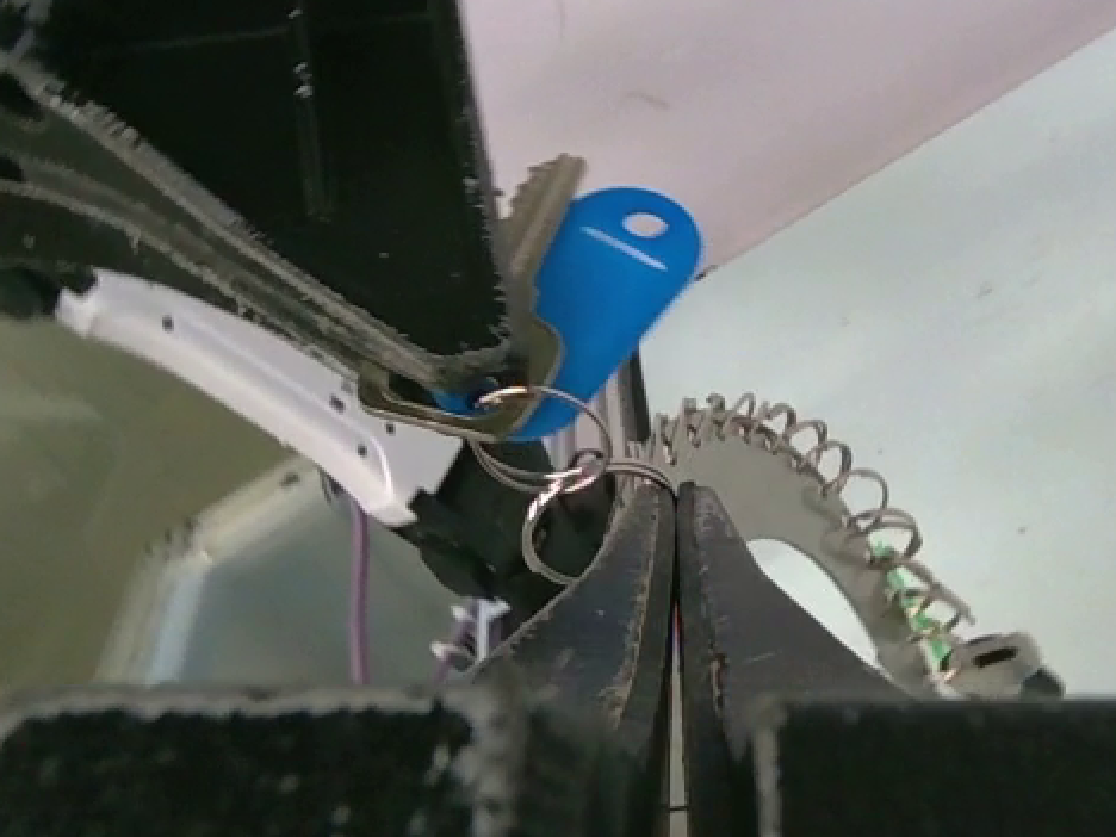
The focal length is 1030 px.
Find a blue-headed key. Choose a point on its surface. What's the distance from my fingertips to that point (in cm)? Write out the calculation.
Where the fingertips would meet: at (679, 501), depth ≈ 14.9 cm
Blue-headed key: at (606, 284), depth ≈ 14.1 cm
Forward = object depth - fingertip depth = 14.1 - 14.9 = -0.8 cm
Right of the fingertips ≈ -1.0 cm
Down from the fingertips ≈ -3.1 cm
Straight-line distance = √(forward² + right² + down²) = √((-0.8)² + (-1.0)² + (-3.1)²) = 3.4 cm
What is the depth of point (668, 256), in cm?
14.4
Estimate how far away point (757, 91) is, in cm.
78.0
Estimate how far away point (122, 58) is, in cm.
15.1
